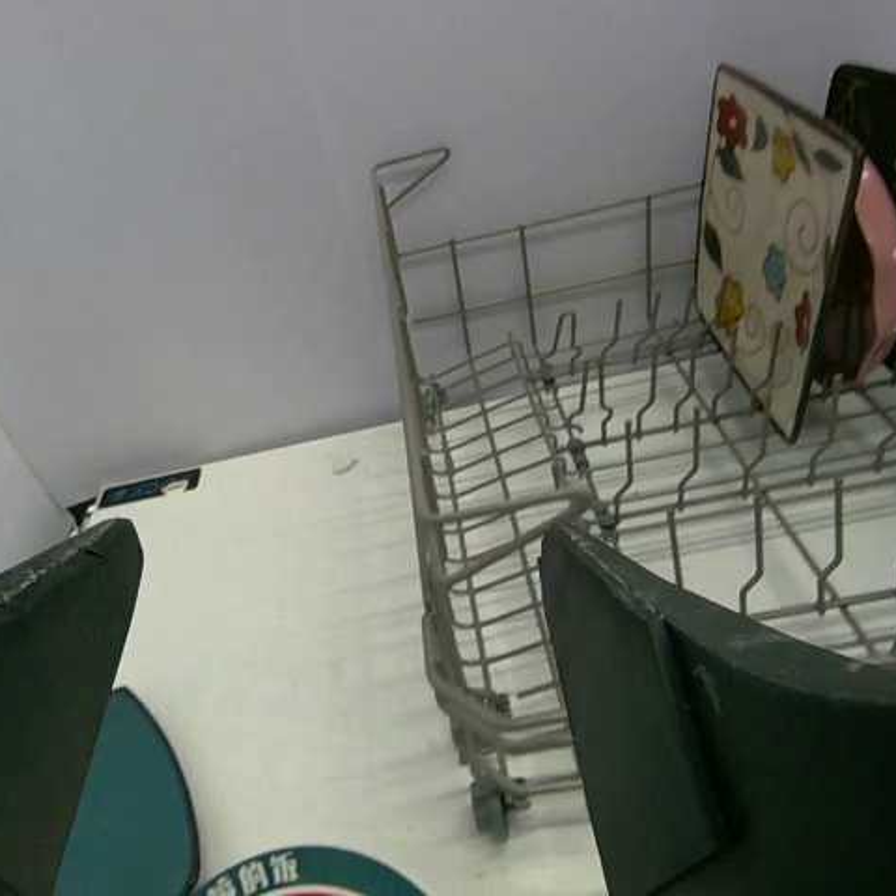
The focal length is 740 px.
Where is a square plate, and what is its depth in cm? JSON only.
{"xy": [781, 167], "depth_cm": 48.3}
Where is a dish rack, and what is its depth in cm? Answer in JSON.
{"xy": [603, 415], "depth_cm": 64.1}
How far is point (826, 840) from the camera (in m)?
0.060
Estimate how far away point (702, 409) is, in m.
0.601
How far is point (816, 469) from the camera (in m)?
0.530
